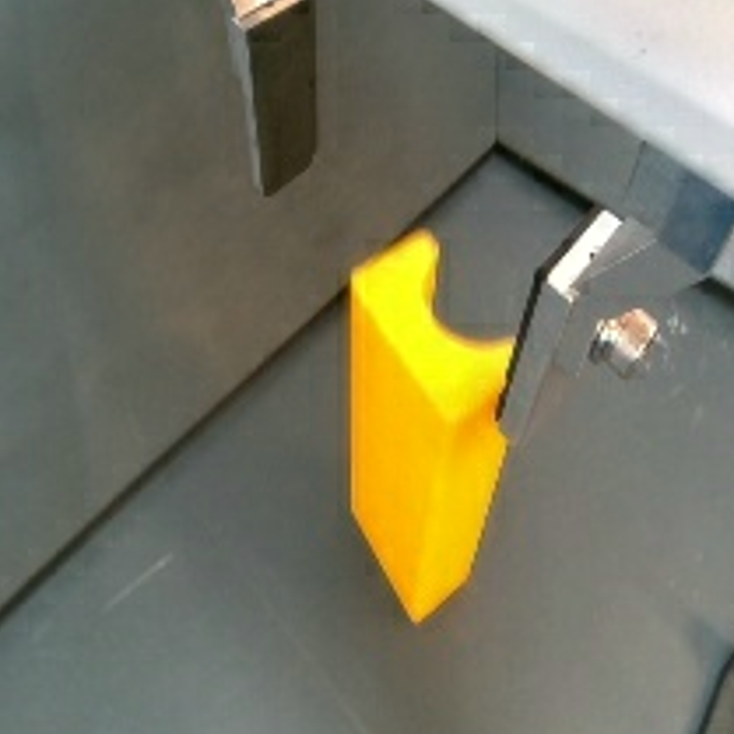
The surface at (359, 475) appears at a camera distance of 0.206 m.
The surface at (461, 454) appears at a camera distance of 0.149 m.
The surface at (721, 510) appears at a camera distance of 0.240 m.
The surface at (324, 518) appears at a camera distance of 0.234 m.
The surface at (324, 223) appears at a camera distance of 0.284 m.
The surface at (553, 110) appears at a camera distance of 0.340 m.
